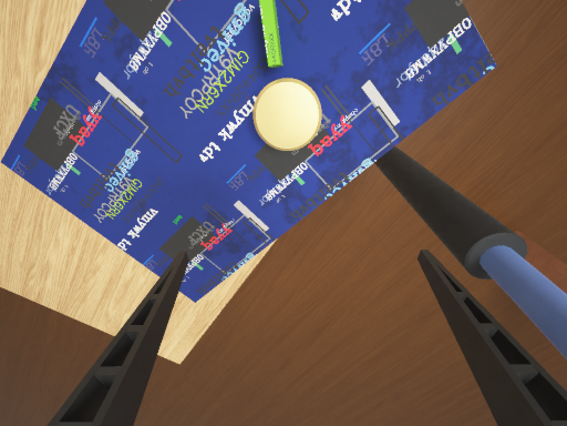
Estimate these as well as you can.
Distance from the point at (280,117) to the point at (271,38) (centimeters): 8.1
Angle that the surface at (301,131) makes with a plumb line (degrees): 90
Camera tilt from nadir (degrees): 27
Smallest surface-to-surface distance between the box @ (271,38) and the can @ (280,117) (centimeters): 1.3
